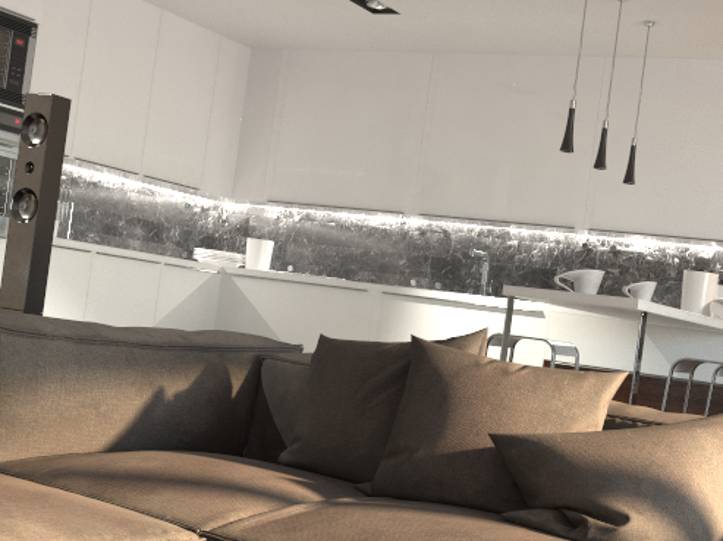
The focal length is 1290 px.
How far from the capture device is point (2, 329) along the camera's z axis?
9.10ft

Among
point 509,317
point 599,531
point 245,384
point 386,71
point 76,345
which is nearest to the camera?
point 599,531

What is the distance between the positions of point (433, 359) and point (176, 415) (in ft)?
2.20

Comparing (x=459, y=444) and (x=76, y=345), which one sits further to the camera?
(x=76, y=345)

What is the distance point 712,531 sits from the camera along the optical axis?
227 centimetres

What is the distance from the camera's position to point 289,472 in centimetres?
271

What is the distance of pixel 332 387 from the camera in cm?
294

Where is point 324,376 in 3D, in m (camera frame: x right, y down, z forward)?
(-0.08, 0.24, 2.98)

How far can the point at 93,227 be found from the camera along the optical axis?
8155 millimetres

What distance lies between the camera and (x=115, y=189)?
8.30 m

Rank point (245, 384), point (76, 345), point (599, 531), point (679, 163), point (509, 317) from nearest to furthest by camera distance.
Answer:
1. point (599, 531)
2. point (76, 345)
3. point (245, 384)
4. point (509, 317)
5. point (679, 163)

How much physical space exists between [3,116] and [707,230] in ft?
12.6

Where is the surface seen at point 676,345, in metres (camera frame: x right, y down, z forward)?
(1.70, 0.40, 6.86)

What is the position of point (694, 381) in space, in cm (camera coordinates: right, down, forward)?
(177, 59, 678)

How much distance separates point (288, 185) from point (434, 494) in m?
6.17

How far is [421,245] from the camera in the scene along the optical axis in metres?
8.44

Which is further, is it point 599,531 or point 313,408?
point 313,408

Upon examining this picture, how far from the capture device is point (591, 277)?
5667 millimetres

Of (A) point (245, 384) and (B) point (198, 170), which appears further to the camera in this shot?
(B) point (198, 170)

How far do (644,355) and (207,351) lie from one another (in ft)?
13.7

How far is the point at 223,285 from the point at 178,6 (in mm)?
1757

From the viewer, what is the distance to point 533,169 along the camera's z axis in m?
7.75

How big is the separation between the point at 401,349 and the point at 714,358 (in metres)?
4.23
